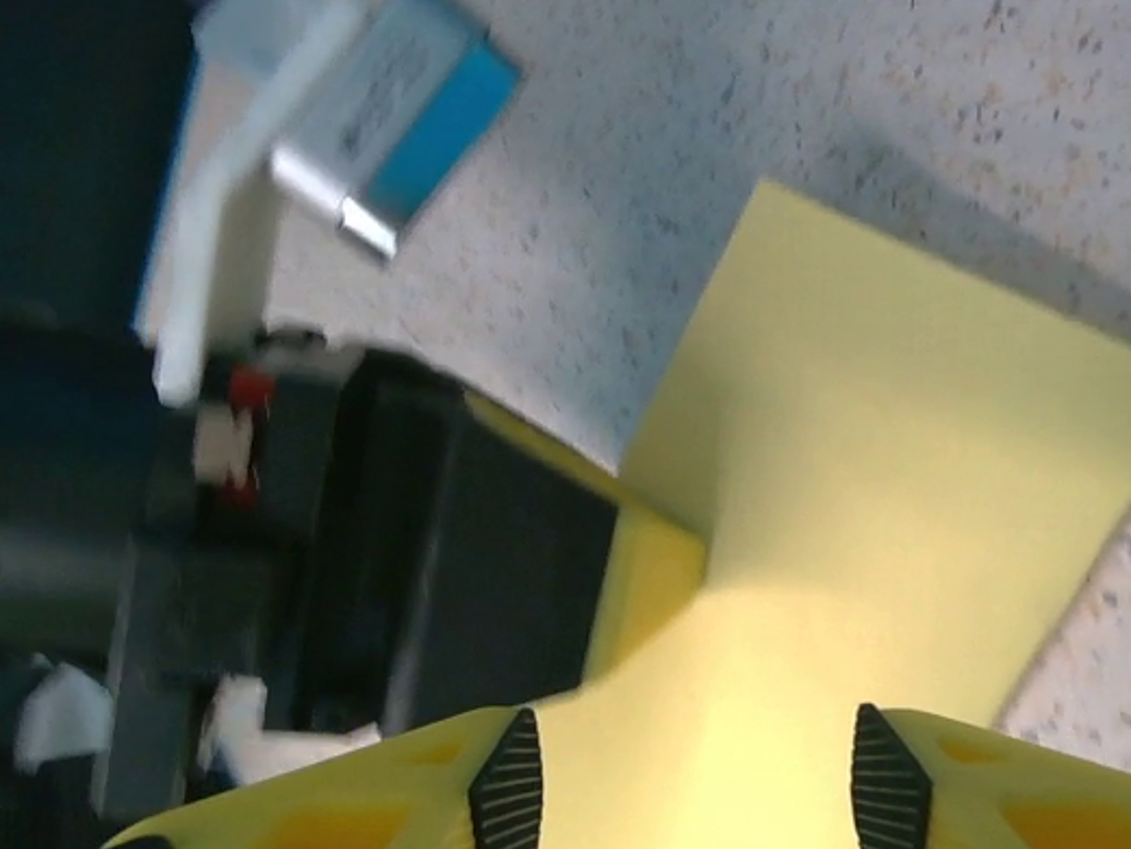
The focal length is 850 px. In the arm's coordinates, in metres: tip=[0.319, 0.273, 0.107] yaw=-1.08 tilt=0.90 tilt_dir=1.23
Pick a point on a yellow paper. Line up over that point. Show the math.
Yellow paper: at (906, 452)
Spot straight below the gripper: (1018, 667)
Error right in the image: about -0.016 m
Error up in the image: about 0.042 m
Image right, in the arm's axes = (cos(yaw), sin(yaw)) = (cos(-1.08), sin(-1.08)) = (0.471, -0.882)
Image up, in the arm's axes = (-sin(yaw), cos(yaw)) = (0.882, 0.471)
Move = error right * image right + error up * image up = -0.016 * (0.471, -0.882) + 0.042 * (0.882, 0.471) = (0.030, 0.034) m
Goal = tip + move = (0.319, 0.273) + (0.030, 0.034) = (0.349, 0.307) m
Distance to move = sqrt(0.030^2 + 0.034^2) = 0.045 m
Lined up before moving (within 0.02 m)? 0.045 >= 0.02, so no
